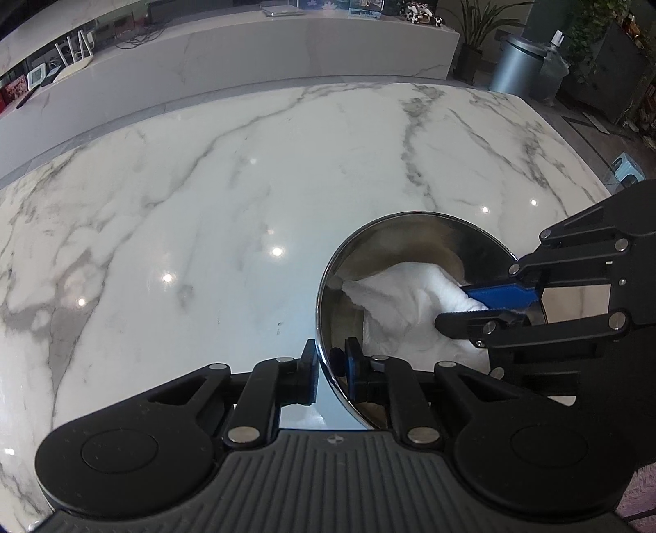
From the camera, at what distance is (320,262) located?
0.23m

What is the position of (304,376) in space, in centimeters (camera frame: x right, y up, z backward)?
(-1.1, -3.8, -10.8)

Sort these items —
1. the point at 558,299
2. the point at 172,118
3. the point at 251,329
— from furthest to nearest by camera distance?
1. the point at 172,118
2. the point at 558,299
3. the point at 251,329

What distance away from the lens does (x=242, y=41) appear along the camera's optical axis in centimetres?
91.6

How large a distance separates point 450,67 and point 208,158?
1.70 meters

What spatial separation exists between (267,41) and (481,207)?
3.864 feet

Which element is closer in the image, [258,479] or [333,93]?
[258,479]

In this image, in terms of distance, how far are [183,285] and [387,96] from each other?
0.36m

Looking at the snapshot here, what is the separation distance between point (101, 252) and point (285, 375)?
0.22 m

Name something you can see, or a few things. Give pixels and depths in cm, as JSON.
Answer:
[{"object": "white marble table", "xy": [245, 172], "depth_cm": 27.0}, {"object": "grey bin", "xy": [518, 66], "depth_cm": 114.2}, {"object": "steel bowl", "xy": [393, 233], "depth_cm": 16.4}, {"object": "long pale counter", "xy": [308, 49], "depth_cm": 104.2}, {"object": "white cloth", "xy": [402, 299], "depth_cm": 16.8}]

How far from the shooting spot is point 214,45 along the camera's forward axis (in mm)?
890

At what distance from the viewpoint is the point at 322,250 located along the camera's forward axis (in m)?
0.23

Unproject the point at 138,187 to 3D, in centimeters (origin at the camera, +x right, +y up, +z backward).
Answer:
(-19.6, 8.6, -25.3)

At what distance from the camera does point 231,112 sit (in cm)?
32.3

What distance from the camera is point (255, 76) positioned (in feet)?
3.55

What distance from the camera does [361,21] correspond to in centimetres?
97.2

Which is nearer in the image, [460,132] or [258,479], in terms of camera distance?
[258,479]

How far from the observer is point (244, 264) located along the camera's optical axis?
8.73 inches
